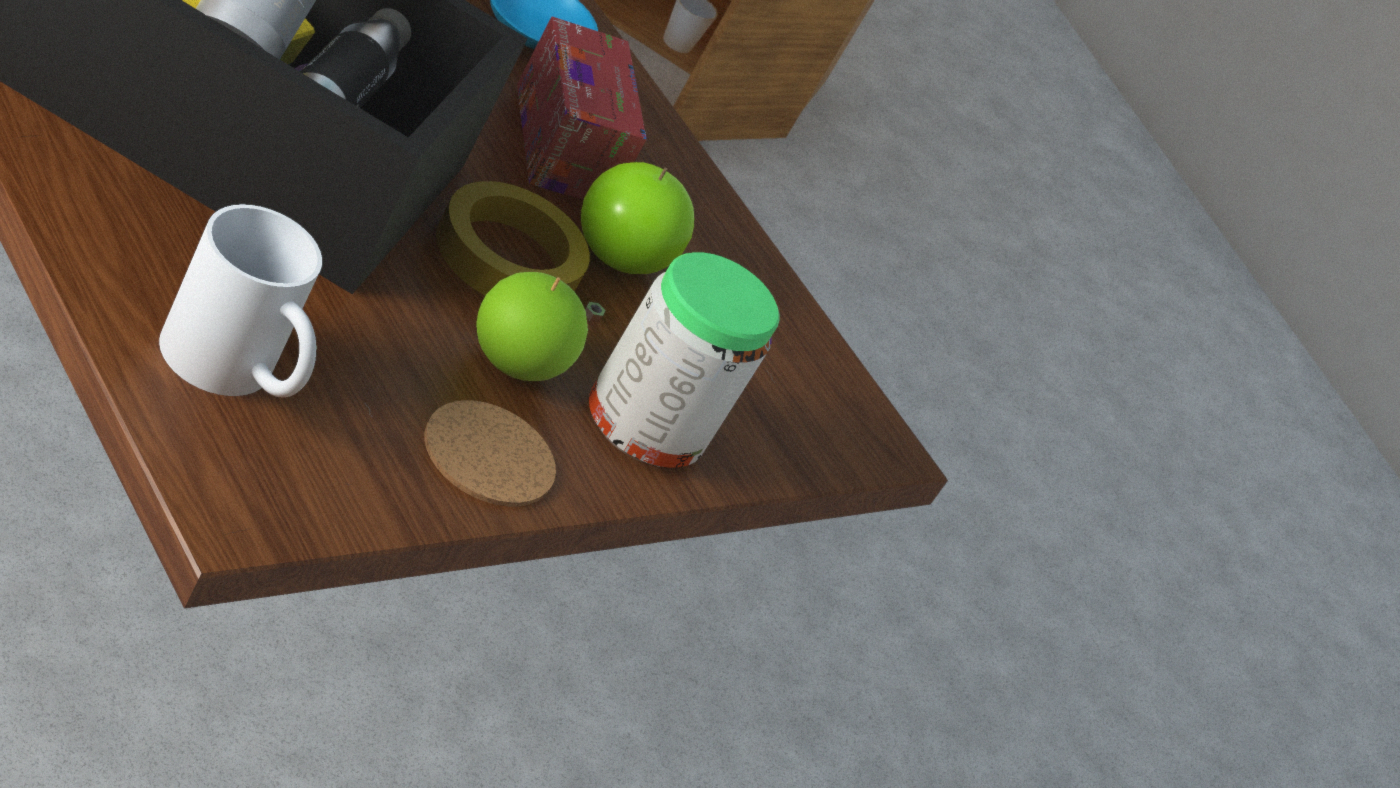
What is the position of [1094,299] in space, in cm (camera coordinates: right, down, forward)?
(63.2, -15.1, 379.2)

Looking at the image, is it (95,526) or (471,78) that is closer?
(471,78)

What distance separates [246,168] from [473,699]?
1122mm

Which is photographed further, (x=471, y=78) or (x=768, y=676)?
(x=768, y=676)

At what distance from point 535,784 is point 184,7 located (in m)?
1.212

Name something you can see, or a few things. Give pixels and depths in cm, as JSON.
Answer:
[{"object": "jar", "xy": [684, 360], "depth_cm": 151.2}, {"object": "nut", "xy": [594, 312], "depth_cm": 165.7}]

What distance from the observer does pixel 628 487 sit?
5.076 feet

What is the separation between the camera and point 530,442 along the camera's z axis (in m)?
1.529

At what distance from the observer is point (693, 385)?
59.94 inches

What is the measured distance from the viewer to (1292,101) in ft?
13.279

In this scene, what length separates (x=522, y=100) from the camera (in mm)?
1814

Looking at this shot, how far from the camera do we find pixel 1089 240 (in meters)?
3.927

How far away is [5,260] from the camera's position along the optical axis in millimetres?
2717

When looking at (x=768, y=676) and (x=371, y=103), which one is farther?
(x=768, y=676)

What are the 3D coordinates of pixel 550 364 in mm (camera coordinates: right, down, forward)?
(-98, -19, 1545)

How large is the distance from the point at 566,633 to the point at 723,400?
1191mm

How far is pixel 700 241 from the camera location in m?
1.796

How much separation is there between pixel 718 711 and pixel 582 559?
246mm
